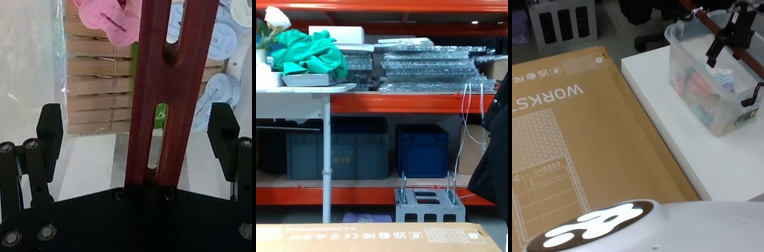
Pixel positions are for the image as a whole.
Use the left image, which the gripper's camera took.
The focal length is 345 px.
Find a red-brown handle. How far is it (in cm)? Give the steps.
Position in the image: (189, 17)
Opposite edges: (140, 21), (212, 29)
Apparent size = sqrt((212 - 140)**2 + (29 - 21)**2) = 72 px
Actual size ~ 2.0 cm
Depth = focal length * actual size / apparent size = 345 * 2.0 / 72 = 9.6 cm
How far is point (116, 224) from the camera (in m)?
0.113
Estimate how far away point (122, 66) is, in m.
0.257
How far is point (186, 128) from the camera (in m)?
0.118
